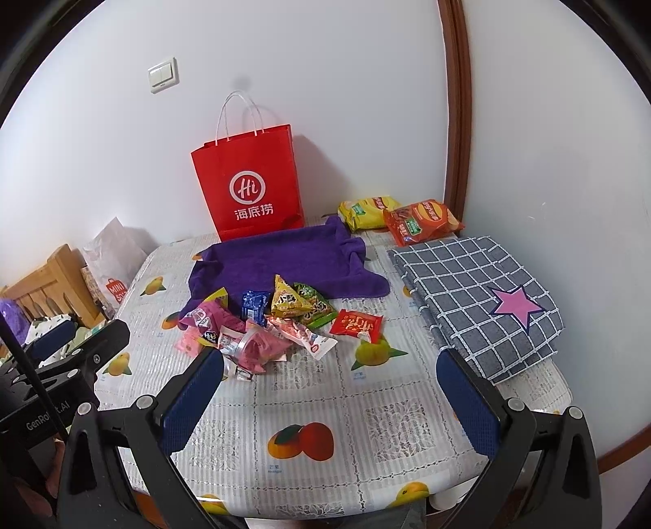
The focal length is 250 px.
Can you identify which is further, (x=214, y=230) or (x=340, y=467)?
(x=214, y=230)

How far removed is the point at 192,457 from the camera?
23.1cm

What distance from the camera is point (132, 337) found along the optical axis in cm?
39.6

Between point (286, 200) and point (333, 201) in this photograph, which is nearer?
point (286, 200)

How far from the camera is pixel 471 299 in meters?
0.377

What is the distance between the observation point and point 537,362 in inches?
10.99

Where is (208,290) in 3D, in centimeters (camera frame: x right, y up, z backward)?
(-24.9, -2.8, -46.8)

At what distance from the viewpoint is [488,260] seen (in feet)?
1.502

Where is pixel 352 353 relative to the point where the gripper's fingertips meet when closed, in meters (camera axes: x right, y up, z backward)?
(0.032, -0.077, -0.229)

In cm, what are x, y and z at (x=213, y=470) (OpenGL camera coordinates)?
(-14.9, -24.7, -22.1)

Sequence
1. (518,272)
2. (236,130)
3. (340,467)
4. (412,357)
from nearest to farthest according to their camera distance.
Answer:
(340,467), (412,357), (518,272), (236,130)

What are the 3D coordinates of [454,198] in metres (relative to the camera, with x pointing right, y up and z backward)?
(0.397, 0.250, -0.700)

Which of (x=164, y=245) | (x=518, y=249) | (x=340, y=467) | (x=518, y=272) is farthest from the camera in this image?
(x=164, y=245)

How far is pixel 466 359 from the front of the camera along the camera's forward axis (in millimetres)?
292

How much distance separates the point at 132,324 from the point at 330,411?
1.543ft

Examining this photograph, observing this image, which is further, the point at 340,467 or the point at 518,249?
the point at 518,249

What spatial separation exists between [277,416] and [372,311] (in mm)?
230

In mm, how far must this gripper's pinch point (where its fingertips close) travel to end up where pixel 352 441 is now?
209

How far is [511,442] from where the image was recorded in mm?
43

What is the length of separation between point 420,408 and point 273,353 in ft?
0.706

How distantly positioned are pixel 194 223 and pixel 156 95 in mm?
419

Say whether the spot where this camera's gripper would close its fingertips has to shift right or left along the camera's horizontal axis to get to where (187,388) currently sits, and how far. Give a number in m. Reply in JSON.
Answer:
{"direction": "left", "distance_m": 0.053}

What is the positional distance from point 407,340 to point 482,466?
226 mm

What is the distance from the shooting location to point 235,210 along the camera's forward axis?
556mm

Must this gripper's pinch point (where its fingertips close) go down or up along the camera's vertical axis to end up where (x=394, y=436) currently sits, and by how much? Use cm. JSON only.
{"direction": "down", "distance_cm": 16.0}

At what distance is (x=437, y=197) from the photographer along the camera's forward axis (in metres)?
0.734

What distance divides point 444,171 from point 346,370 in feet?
2.187
